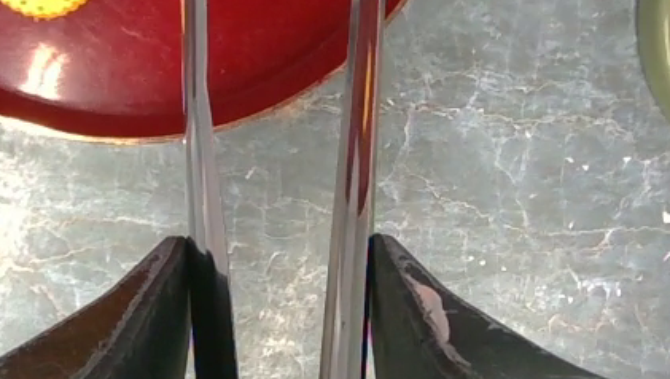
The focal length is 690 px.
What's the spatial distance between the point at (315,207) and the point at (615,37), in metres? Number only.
0.186
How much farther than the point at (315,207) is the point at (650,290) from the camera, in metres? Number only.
0.066
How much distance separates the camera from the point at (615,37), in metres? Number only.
0.376
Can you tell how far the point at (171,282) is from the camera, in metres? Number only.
0.114
